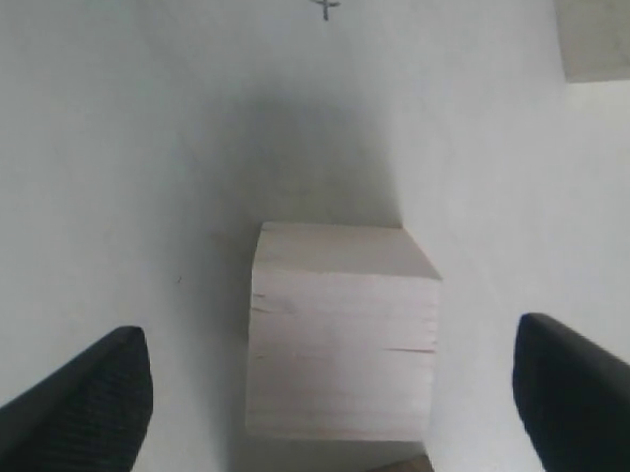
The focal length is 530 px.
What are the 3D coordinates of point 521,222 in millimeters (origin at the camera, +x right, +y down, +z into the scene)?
(73, -5, 186)

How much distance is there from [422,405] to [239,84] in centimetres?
11.2

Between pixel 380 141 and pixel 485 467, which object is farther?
pixel 485 467

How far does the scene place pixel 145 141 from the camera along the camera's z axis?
173 millimetres

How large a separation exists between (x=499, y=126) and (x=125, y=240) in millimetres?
132

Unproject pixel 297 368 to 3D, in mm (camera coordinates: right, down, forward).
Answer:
(-5, 35, 141)

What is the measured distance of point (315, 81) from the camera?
171 mm

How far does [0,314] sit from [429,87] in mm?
164

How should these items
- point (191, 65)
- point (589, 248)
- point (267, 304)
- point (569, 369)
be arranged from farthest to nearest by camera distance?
point (589, 248)
point (191, 65)
point (267, 304)
point (569, 369)

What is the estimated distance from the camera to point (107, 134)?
172 millimetres

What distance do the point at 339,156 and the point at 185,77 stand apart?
0.183 feet

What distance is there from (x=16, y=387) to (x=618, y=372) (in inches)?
7.41

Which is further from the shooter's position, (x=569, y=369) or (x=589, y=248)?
(x=589, y=248)

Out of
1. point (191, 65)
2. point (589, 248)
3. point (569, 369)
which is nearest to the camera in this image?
point (569, 369)

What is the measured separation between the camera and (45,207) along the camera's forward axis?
177 mm

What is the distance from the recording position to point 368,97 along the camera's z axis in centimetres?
17.3

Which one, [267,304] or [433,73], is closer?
[267,304]

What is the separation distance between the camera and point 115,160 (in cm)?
17.4

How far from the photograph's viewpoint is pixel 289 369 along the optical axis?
0.461 feet

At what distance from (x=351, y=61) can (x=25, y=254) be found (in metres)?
0.126

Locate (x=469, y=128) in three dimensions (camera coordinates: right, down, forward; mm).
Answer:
(53, -36, 178)

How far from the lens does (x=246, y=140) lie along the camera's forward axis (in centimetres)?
17.5

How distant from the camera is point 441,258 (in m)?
0.188
